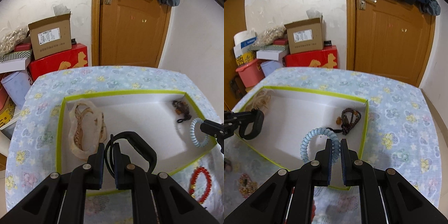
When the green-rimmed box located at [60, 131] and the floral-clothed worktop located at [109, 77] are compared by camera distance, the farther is the floral-clothed worktop.
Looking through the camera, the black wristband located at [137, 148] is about 12 cm away.
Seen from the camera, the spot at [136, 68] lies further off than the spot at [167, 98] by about 11 cm.
